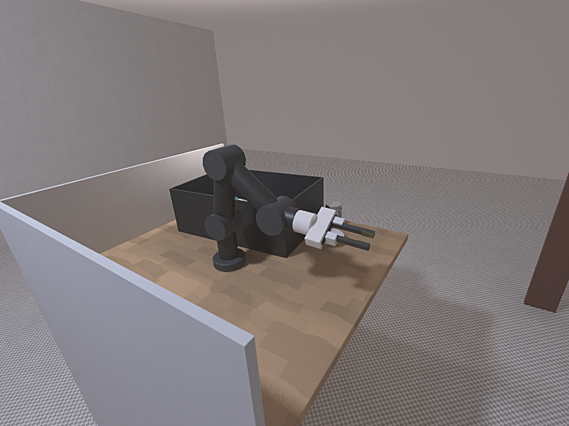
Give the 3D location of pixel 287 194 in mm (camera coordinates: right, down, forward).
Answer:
(17, -98, 1527)

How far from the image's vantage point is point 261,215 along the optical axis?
2.989ft

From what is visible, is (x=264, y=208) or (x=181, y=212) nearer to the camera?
(x=264, y=208)

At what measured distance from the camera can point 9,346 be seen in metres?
1.901

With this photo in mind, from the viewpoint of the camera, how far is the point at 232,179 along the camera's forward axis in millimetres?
936

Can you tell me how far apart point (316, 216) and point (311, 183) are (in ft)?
1.858

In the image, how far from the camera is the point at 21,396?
1.576m

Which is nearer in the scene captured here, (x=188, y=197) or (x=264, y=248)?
(x=264, y=248)

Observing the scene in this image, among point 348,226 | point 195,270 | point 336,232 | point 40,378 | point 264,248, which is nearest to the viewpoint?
point 348,226

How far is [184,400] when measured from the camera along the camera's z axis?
574mm

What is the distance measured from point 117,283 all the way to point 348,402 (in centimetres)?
137.3

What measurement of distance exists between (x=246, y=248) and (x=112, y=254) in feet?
1.893

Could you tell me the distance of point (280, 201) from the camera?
926 millimetres

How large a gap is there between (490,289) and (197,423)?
2330 mm

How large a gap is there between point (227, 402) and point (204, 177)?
3.998 feet

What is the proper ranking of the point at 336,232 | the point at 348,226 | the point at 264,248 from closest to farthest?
1. the point at 348,226
2. the point at 264,248
3. the point at 336,232

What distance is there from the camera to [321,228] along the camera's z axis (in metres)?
0.859

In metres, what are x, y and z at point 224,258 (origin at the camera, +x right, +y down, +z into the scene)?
(-0.227, 0.173, 1.109)

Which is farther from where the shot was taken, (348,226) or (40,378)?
(40,378)

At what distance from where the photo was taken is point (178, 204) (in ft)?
4.471

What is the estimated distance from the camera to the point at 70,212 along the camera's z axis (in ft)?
3.797

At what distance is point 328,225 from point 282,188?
69.6cm

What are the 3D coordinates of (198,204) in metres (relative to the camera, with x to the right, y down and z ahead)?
(-0.378, -0.039, 1.296)
